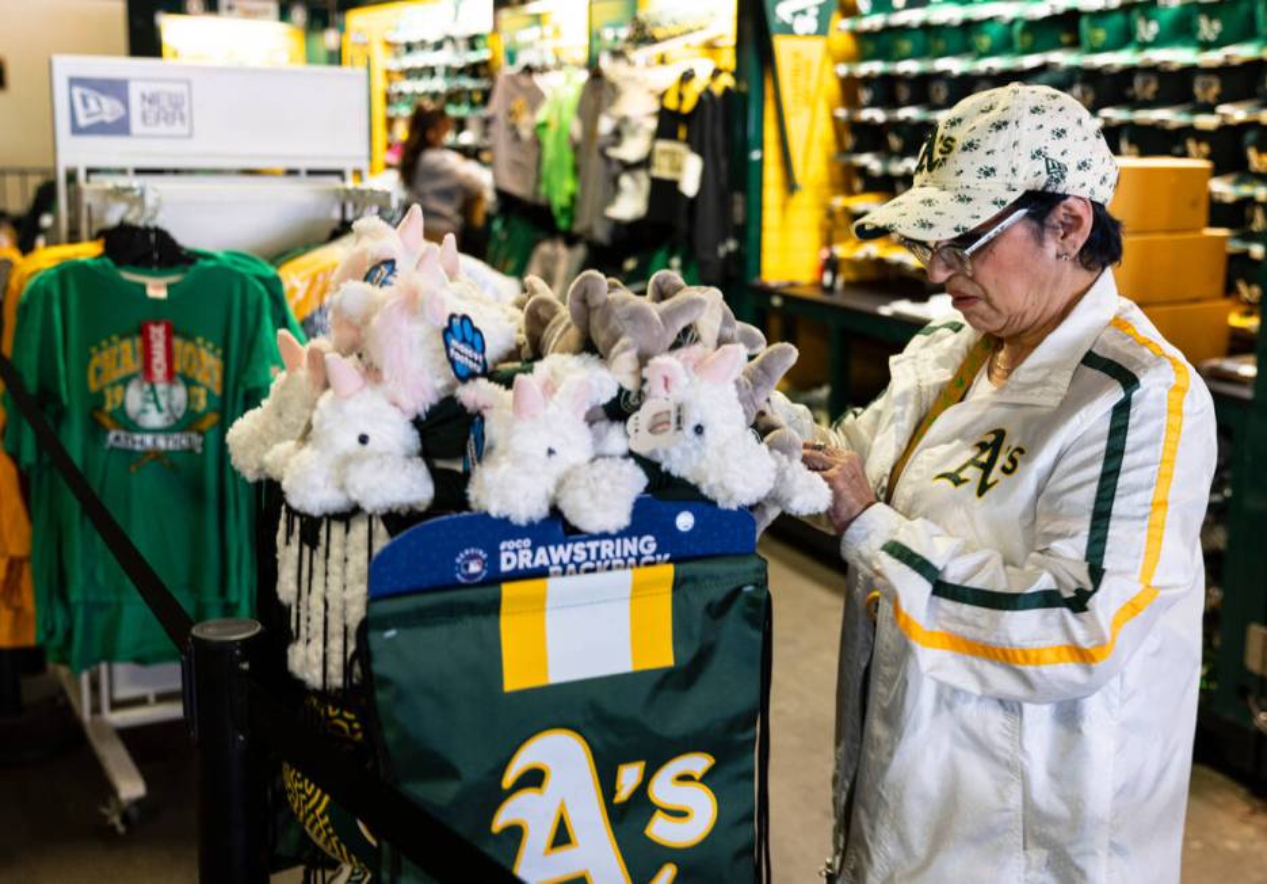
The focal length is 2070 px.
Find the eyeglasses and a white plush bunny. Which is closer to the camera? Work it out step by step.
Eyeglasses: at (958, 247), depth ≈ 191.9 cm
White plush bunny: at (549, 449), depth ≈ 163.0 cm
Comparison: 163.0 < 191.9
Closer: white plush bunny
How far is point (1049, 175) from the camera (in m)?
1.871
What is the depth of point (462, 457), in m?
1.707
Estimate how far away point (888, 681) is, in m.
1.967
